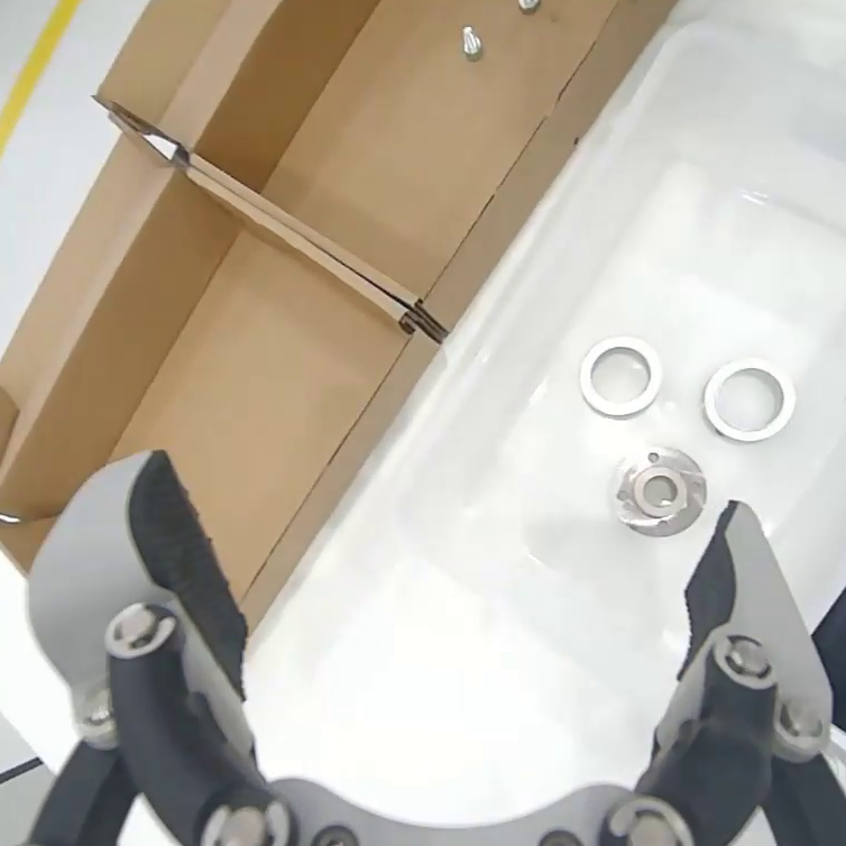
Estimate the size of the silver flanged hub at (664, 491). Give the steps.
True size ~ 5.3 cm
Edge pixels: (615, 491), (706, 491)
Size in the image = 706 - 615 = 91 px
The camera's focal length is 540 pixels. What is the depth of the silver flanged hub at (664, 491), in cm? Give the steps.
Distance = focal length * true size / size in the image = 540 * 5.3 / 91 = 31.5 cm
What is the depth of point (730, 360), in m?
0.327
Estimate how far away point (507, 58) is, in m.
0.366
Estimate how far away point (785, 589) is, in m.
0.095
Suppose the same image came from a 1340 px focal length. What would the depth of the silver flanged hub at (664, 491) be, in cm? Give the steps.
Distance = focal length * true size / size in the image = 1340 * 5.3 / 91 = 78.0 cm
